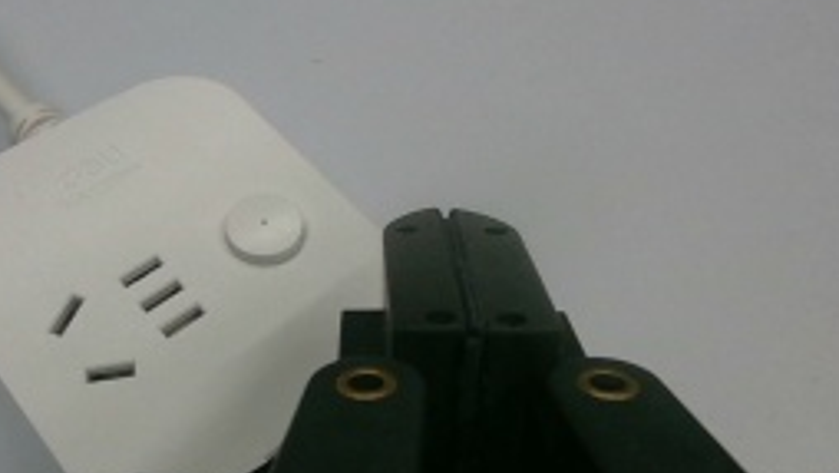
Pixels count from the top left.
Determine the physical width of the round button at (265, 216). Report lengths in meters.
0.014 meters or so.

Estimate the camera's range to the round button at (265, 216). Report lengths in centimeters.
Estimated at 13.3 centimeters.

